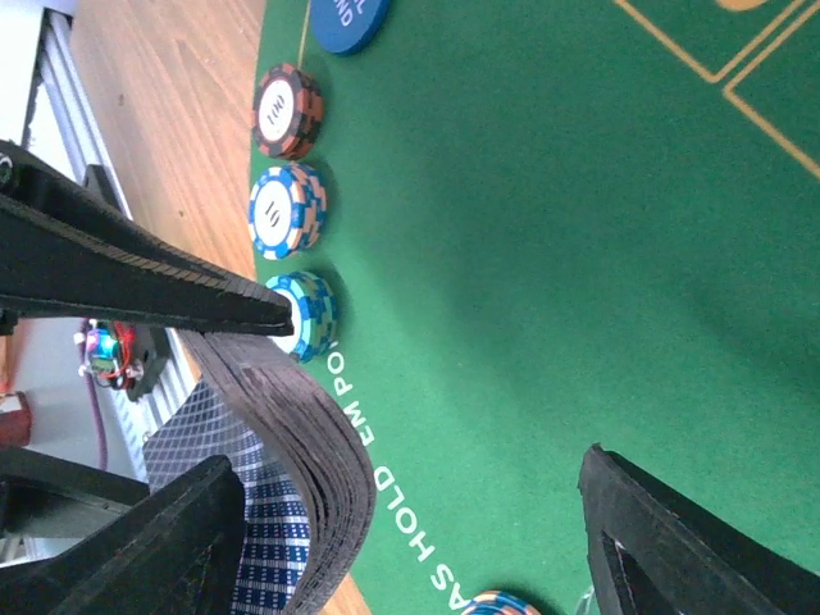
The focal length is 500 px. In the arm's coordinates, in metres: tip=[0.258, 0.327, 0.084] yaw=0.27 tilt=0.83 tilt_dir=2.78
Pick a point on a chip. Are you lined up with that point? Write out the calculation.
Chip: pixel (288, 103)
Going straight down, the gripper lands at: (414, 481)
Gap right in the image ≈ -0.118 m
Gap up in the image ≈ 0.122 m
Image right, in the arm's axes = (cos(yaw), sin(yaw)) = (cos(0.27), sin(0.27)) = (0.964, 0.267)
Image up, in the arm's axes = (-sin(yaw), cos(yaw)) = (-0.267, 0.964)
Move = gap right * image right + gap up * image up = -0.118 * (0.964, 0.267) + 0.122 * (-0.267, 0.964) = (-0.146, 0.086) m
New position = tip + move = (0.258, 0.327) + (-0.146, 0.086) = (0.112, 0.413) m
Length of the move = sqrt((-0.146)^2 + 0.086^2) = 0.169 m
Lined up (within 0.02 m)? 0.169 >= 0.02, so no
